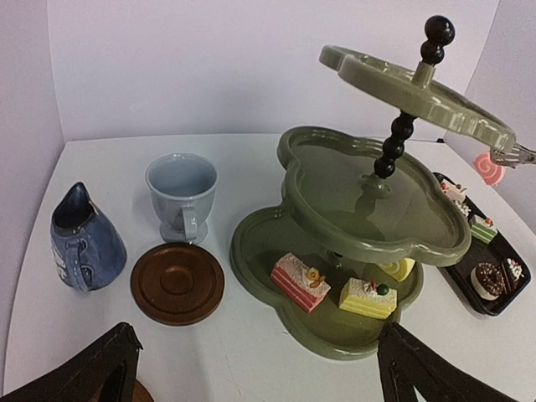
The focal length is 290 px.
Image-space vertical direction needed to move the pink layered slice at <287, 271> onto the pale grey-blue cup at <181, 180>: up or down?
Answer: up
To get to the brown round saucer at <177, 280>, must the pink layered slice at <287, 271> move right or left in the picture?
Answer: left
Which way along the image's horizontal axis does the pink layered slice at <287, 271> need to go to meet the pale grey-blue cup at <181, 180>? Reply with left or right.
Answer: left
To get to the brown round saucer at <177, 280>, what vertical direction in the photo does the pale grey-blue cup at <181, 180> need to move in?
Answer: down
